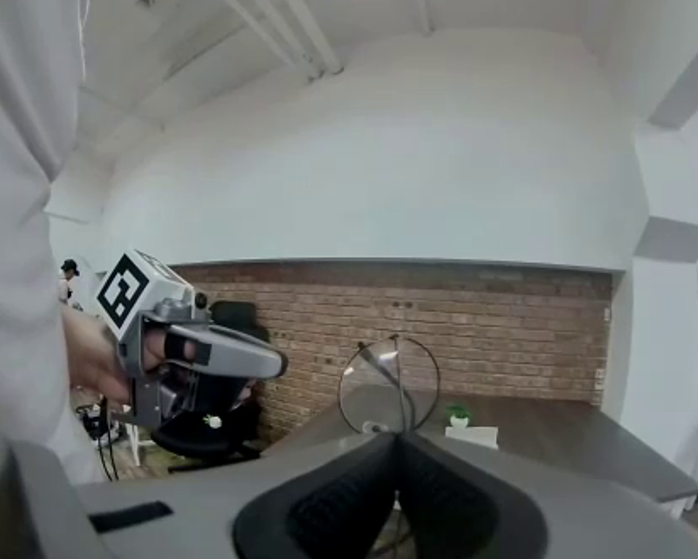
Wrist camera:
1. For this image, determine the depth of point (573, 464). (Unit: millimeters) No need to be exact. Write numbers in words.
Four hundred ten millimetres
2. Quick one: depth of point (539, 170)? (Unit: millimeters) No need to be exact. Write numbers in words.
Nine hundred seventy-six millimetres
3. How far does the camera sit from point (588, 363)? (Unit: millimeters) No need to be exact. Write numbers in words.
Eight hundred fifty millimetres
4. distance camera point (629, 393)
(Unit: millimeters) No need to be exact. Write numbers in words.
Six hundred eleven millimetres
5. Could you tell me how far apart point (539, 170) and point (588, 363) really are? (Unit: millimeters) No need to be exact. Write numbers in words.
Nine hundred eighty millimetres
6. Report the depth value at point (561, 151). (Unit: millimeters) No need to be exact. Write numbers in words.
Nine hundred thirty-four millimetres
